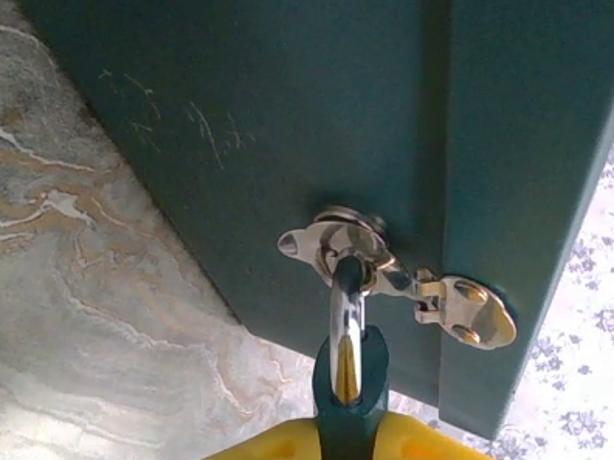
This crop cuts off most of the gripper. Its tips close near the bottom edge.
**Which way is the hasp seen at (410, 288) from the fingertips, left or right, and how far? Reply in plain English.**
My estimate is 0.012 m to the right.

**How big a vertical shift, in the end effector's frame, aims the gripper at the padlock seen at (349, 394)? Reply in plain English.**
Estimate: 0.016 m up.

**Report the depth value at the hasp seen at (410, 288). Reply in plain English.**
0.099 m, roughly.

